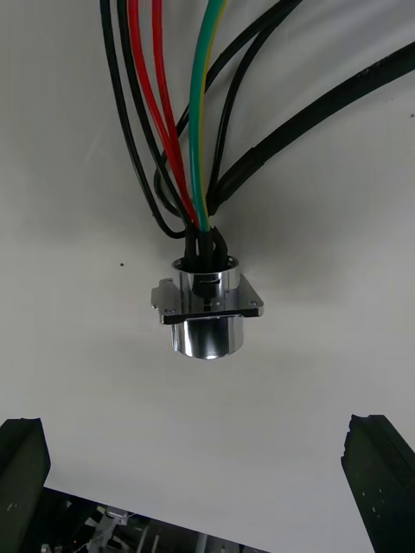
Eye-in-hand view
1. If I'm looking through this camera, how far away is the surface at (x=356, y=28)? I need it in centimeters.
Roughly 7 cm.
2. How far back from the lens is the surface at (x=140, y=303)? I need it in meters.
Estimated at 0.15 m.
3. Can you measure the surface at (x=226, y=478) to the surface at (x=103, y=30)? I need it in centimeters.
Roughly 28 cm in a straight line.
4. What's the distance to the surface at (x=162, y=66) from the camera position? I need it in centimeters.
It's 9 cm away.
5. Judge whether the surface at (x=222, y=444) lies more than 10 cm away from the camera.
yes
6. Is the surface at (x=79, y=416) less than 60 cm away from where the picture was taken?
yes
